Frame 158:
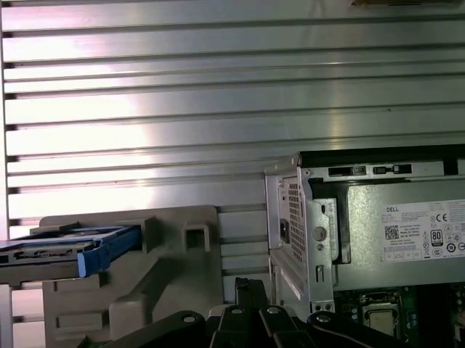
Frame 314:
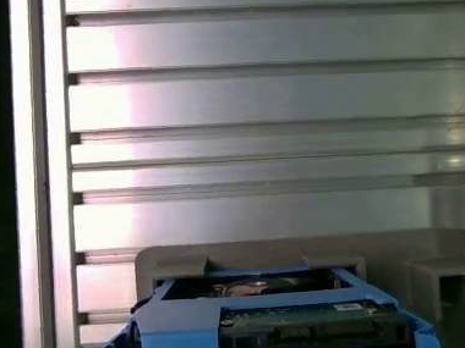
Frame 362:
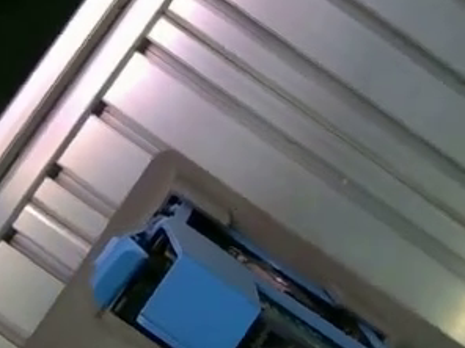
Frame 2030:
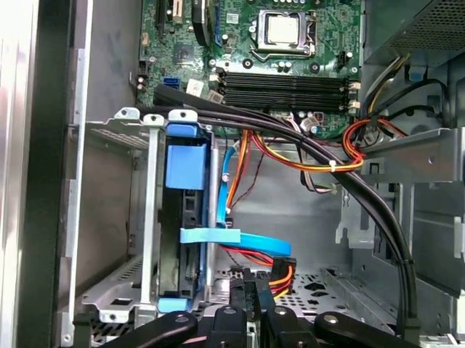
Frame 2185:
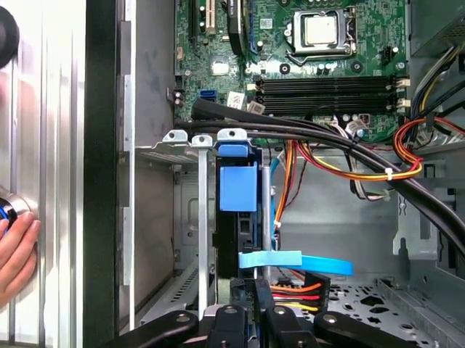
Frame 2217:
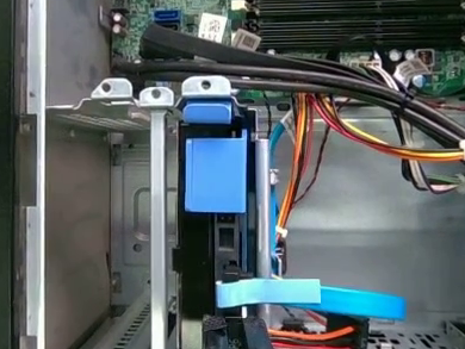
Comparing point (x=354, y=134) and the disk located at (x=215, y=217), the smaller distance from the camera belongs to the disk located at (x=215, y=217).
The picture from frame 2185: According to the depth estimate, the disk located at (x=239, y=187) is 167 millimetres from the camera.
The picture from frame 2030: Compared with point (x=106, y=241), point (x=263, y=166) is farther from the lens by 80 millimetres.
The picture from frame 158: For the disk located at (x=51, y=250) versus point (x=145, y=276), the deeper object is point (x=145, y=276).
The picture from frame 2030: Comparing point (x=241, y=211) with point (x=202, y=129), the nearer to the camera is point (x=202, y=129).
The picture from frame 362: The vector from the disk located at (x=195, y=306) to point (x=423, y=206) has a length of 194 millimetres.
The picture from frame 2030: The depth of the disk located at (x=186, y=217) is 178 millimetres.
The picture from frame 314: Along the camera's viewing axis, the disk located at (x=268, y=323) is 174 millimetres out.
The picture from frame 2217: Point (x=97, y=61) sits 282 millimetres from the camera.
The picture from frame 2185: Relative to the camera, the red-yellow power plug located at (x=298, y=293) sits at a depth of 167 millimetres.
